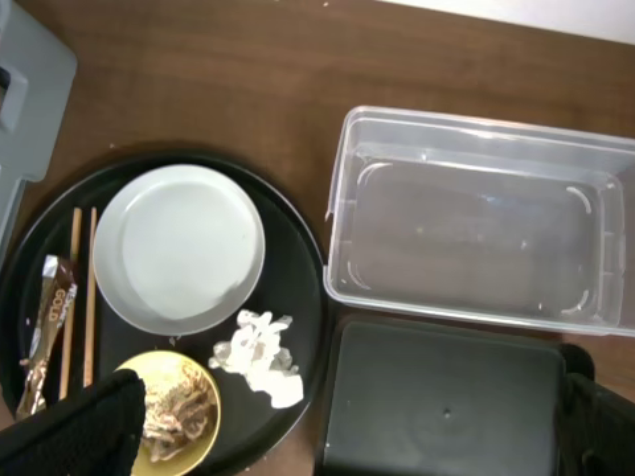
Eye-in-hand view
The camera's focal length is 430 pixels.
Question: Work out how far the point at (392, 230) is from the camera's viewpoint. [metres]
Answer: It's roughly 0.488 metres from the lens.

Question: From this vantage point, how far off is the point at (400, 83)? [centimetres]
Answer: The point at (400, 83) sits about 52.5 centimetres away.

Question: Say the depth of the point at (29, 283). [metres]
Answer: I'd say 0.495 metres.

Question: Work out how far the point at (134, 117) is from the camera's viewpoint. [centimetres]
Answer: Somewhere near 52.9 centimetres.

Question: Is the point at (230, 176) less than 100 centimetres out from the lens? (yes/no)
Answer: Yes.

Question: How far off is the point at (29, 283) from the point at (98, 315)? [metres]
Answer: Straight line: 0.086 metres.

